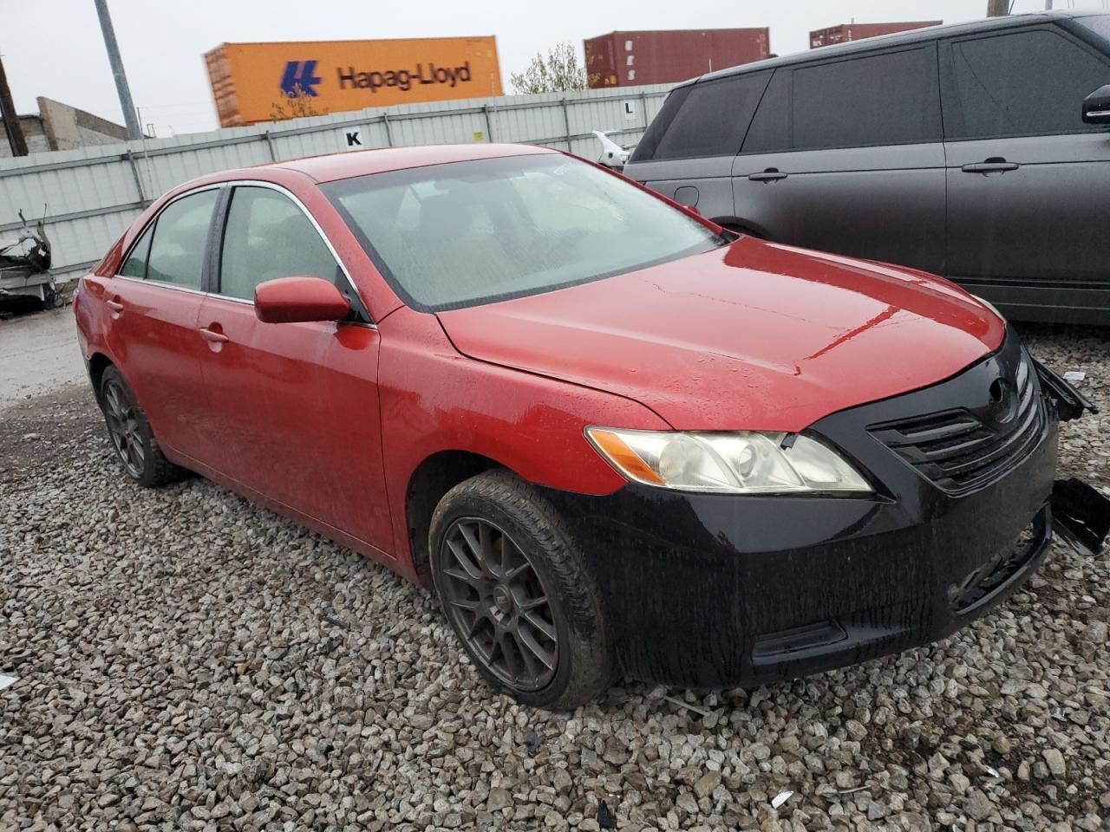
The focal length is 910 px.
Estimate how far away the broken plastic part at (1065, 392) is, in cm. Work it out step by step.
Opposite edges: (1031, 358), (1094, 414)
True size ≈ 25.9 cm
Size in the image = √((1094 - 1031)² + (414 - 358)²) = 84 px
Distance from the camera = focal length × true size / size in the image = 910 × 25.9 / 84 = 280.6 cm
